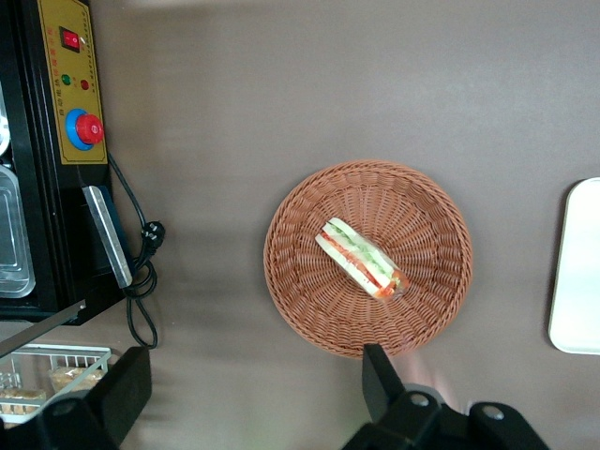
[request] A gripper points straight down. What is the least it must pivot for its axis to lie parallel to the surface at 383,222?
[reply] 87 deg
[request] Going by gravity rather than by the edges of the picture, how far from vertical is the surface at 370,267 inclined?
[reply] 41 deg
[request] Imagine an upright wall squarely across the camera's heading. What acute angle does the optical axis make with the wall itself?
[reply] 13 deg
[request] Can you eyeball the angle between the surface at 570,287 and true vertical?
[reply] 89 deg
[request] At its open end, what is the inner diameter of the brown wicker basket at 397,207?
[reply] 10.8 inches
